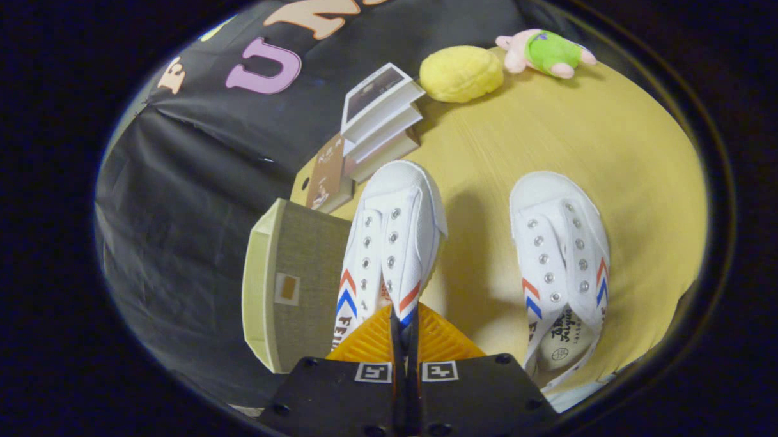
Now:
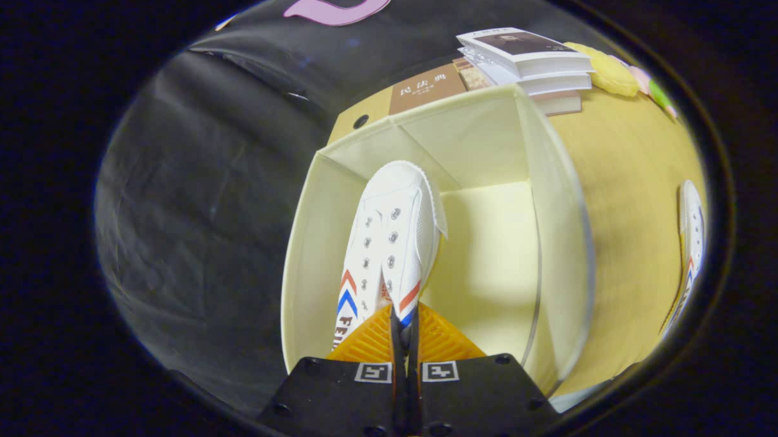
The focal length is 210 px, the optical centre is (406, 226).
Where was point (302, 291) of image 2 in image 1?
[252, 297]
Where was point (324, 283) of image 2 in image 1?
[263, 294]
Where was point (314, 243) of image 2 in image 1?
[256, 274]
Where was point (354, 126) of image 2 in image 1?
[302, 187]
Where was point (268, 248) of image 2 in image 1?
hidden
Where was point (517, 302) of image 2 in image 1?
hidden
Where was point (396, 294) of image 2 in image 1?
moved
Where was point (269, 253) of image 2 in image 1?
hidden
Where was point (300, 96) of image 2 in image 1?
[267, 161]
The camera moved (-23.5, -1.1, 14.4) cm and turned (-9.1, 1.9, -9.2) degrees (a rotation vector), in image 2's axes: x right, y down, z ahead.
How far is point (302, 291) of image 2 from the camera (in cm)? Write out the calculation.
Match in image 1: (252, 297)
Lens distortion: too large to triangulate
Estimated depth ≈ 17.3 cm
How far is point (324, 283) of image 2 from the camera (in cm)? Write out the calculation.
Match in image 1: (263, 294)
Lens distortion: too large to triangulate
Estimated depth ≈ 19.4 cm
